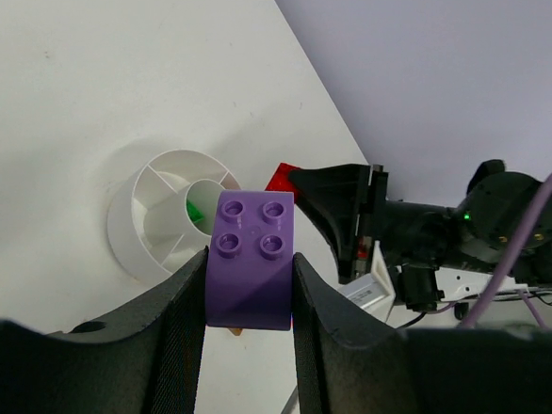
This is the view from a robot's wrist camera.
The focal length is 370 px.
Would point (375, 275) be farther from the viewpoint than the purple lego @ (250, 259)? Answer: yes
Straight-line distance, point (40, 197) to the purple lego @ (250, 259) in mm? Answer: 340
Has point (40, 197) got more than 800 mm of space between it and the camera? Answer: no
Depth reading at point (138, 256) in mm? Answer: 359
